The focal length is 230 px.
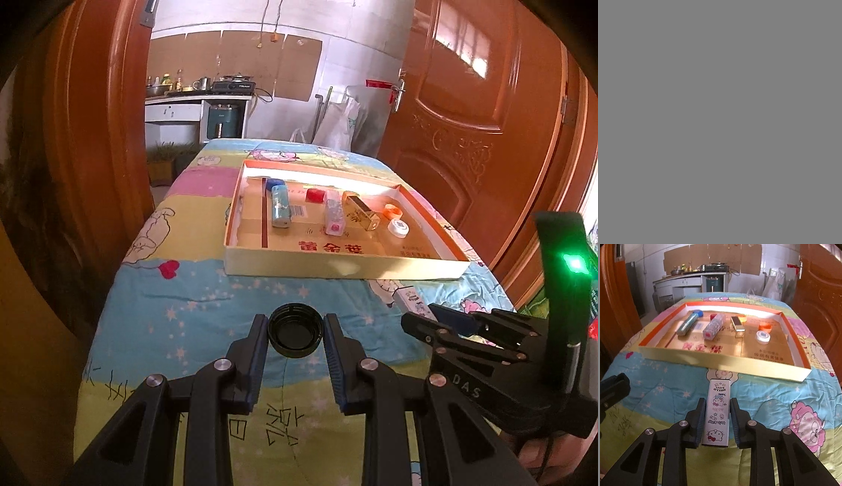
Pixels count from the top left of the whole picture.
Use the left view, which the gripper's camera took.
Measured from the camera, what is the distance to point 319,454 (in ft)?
0.34

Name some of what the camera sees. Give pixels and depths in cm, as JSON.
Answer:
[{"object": "quilt", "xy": [180, 310], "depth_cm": 16.2}, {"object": "round black bottle cap", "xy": [295, 329], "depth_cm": 12.5}]

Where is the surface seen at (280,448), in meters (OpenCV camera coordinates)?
(-0.010, 0.113, 0.104)

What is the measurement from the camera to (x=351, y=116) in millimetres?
1272

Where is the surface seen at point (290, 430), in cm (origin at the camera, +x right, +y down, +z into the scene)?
(-0.4, 10.5, 11.5)

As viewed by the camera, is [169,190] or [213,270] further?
[169,190]

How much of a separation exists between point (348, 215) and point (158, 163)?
5.934ft

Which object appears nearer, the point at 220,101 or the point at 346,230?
the point at 346,230

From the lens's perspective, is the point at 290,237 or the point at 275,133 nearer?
the point at 290,237

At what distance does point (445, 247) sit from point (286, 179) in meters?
0.28

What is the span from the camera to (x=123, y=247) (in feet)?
0.65

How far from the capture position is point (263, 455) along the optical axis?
0.10m

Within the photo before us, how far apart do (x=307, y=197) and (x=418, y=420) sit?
0.31 metres

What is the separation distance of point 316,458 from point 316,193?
0.31 metres

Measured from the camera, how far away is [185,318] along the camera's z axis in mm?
158

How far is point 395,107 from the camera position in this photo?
34.14 inches

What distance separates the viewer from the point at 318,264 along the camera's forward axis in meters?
0.21

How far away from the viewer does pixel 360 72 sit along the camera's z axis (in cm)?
156.6
